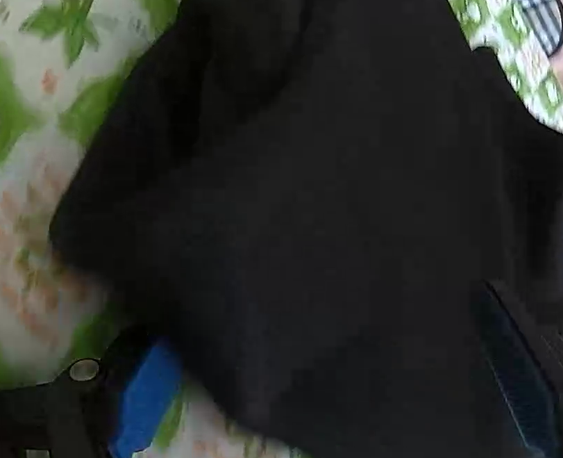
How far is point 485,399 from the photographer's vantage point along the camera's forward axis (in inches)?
6.46

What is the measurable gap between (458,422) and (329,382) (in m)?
0.07

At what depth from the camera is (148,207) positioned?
94 millimetres

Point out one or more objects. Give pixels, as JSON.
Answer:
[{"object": "folded black fabric garment", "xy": [334, 189]}]

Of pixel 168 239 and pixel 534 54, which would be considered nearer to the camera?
pixel 168 239

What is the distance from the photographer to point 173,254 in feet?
0.31

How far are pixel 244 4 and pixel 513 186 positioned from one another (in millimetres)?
187

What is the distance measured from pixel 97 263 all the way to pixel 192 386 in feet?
0.14

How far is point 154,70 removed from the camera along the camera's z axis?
110mm

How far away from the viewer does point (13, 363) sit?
0.261 ft

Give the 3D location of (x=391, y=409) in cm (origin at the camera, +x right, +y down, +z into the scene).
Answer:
(3.7, 6.6, 14.2)

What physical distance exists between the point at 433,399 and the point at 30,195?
152 mm

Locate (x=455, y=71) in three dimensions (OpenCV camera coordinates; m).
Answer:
(0.089, -0.080, 0.197)

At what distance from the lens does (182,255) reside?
3.71 inches

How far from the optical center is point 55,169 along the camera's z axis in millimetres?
95

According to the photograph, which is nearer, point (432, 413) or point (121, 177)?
point (121, 177)

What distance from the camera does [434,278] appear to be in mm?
165
